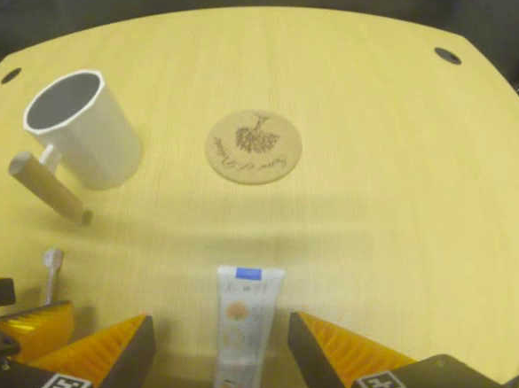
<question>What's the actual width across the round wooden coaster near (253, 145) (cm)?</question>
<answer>8.7 cm.</answer>
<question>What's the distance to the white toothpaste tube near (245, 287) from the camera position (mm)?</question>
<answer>177 mm.</answer>
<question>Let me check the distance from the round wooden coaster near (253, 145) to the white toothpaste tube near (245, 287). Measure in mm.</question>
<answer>141 mm.</answer>
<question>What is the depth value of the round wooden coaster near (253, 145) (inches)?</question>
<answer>9.9 in.</answer>
